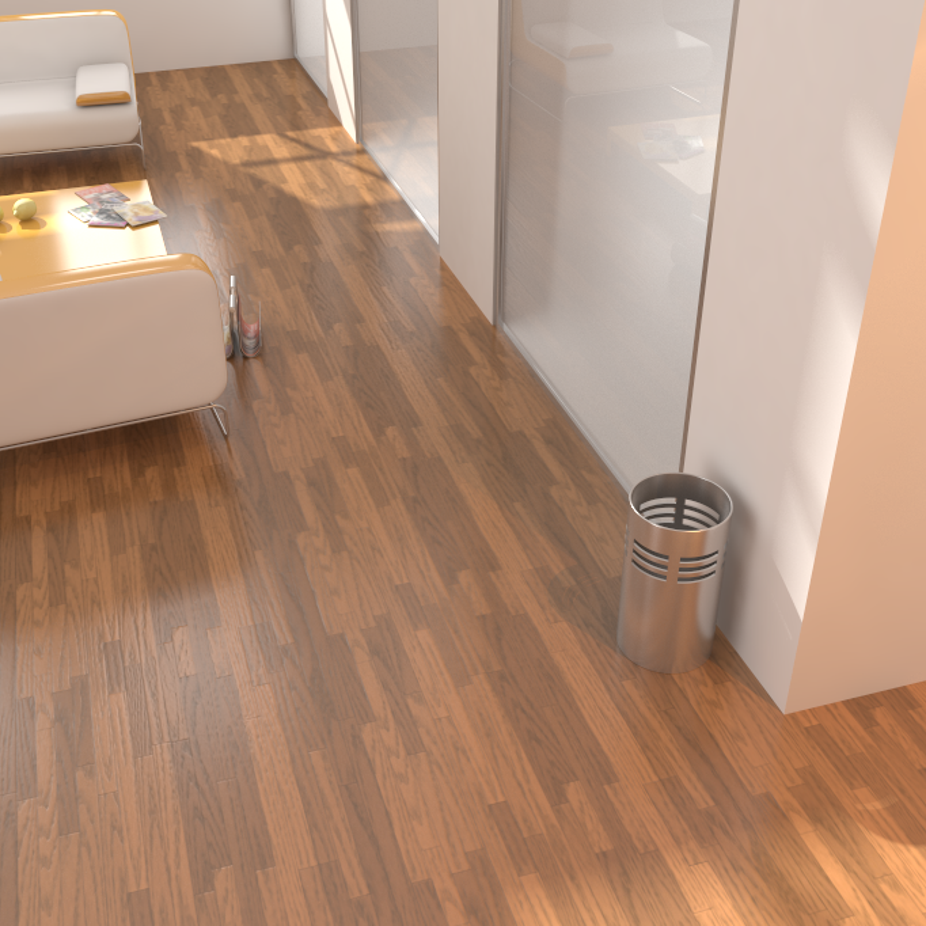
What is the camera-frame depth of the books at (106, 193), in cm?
553.8
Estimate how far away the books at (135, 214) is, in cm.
533.1
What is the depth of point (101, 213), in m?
5.39
